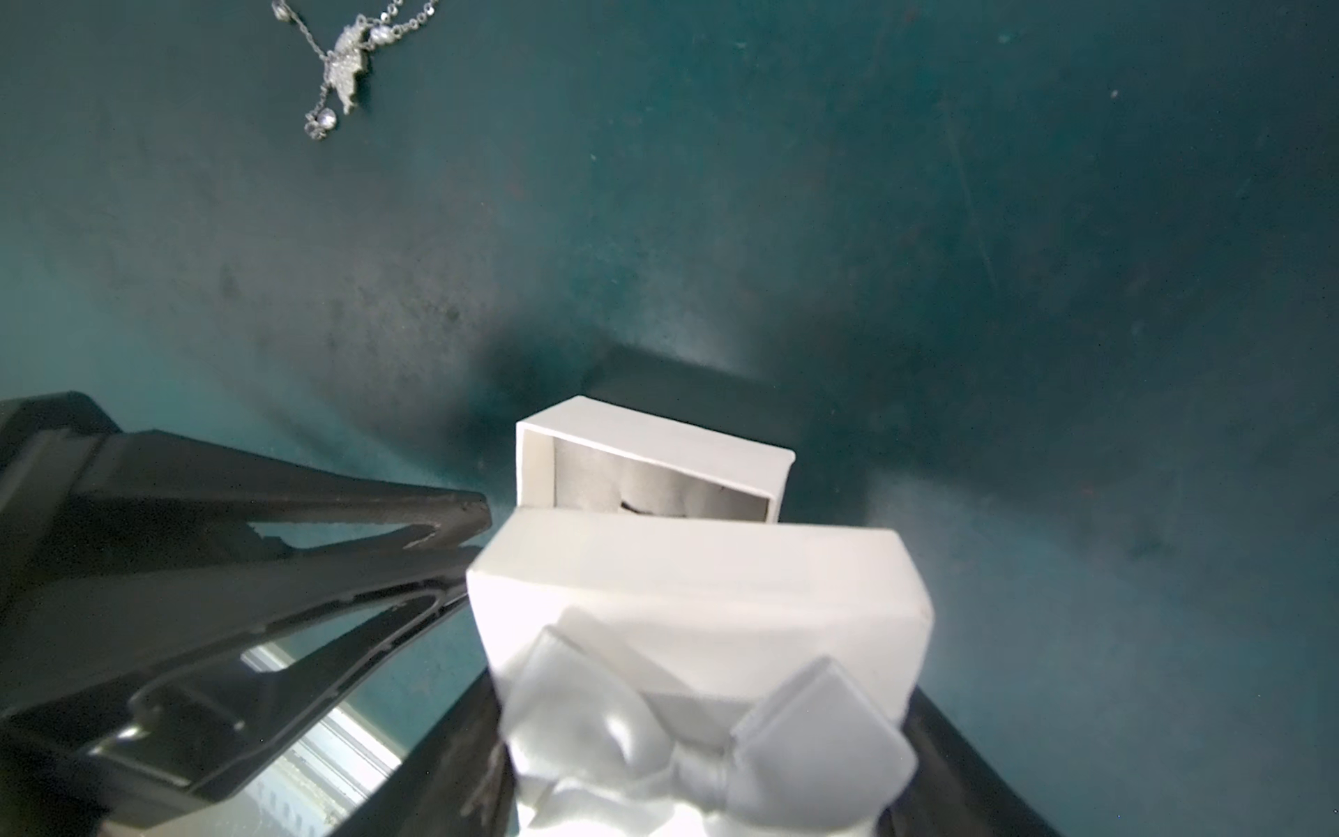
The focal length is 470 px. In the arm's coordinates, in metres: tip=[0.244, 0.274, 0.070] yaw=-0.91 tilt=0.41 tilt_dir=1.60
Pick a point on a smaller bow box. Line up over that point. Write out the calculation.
Smaller bow box: pixel (704, 655)
Going straight down, the gripper lands at: (684, 677)
Gap right in the picture ≈ 0.010 m
Gap up in the picture ≈ 0.024 m
Picture right, in the arm's axes = (cos(yaw), sin(yaw)) = (cos(-0.91), sin(-0.91)) = (0.614, -0.790)
Picture up, in the arm's axes = (-sin(yaw), cos(yaw)) = (0.790, 0.614)
Move = gap right × picture right + gap up × picture up = 0.010 × (0.614, -0.790) + 0.024 × (0.790, 0.614) = (0.025, 0.007) m
New position = tip + move = (0.244, 0.274) + (0.025, 0.007) = (0.269, 0.281) m
Length of the move = √(0.025² + 0.007²) = 0.026 m
Lined up to begin with (within 0.02 m)? 0.026 ≥ 0.02, so no
